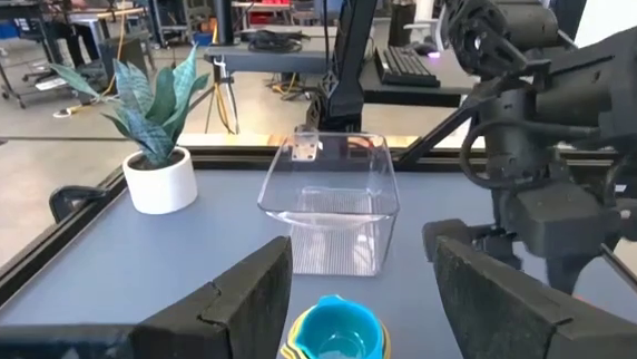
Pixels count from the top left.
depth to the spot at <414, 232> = 51 cm
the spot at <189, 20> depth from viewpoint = 508 cm
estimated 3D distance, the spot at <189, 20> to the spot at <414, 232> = 546 cm
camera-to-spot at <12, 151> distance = 281 cm
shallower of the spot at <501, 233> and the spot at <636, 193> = The spot at <501, 233>
